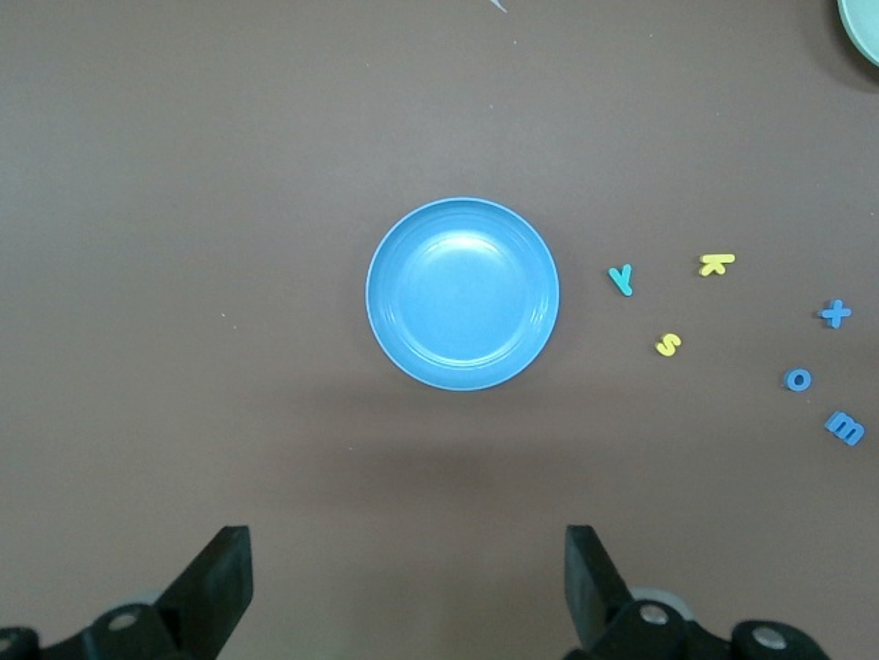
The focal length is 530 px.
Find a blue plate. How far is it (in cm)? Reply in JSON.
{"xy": [462, 281], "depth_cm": 56.1}
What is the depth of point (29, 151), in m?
0.557
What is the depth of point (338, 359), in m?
0.583
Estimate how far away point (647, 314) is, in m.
0.567
